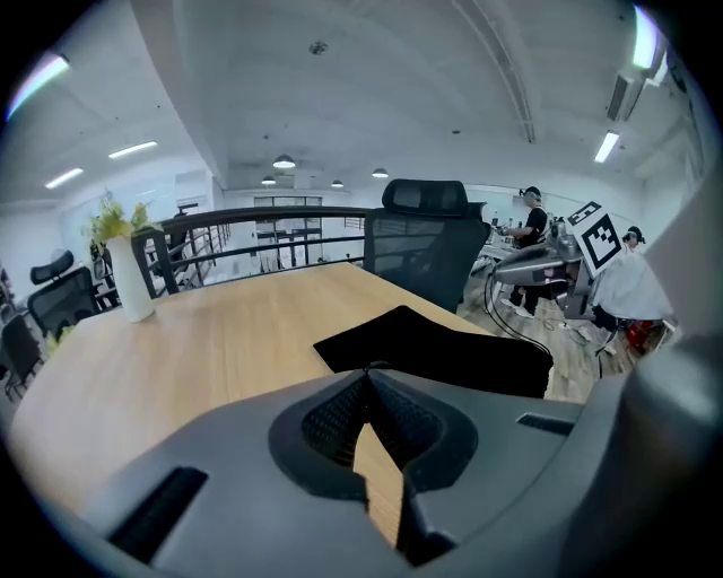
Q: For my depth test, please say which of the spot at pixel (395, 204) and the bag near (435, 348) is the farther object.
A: spot at pixel (395, 204)
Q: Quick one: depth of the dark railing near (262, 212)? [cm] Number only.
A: 82.0
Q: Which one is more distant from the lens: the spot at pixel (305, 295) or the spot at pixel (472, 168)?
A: spot at pixel (472, 168)
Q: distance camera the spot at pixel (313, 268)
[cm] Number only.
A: 68.5
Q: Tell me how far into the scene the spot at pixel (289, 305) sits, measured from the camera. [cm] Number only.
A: 41.1
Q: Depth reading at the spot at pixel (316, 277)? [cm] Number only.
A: 59.3
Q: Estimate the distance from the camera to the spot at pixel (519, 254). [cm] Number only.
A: 22.5
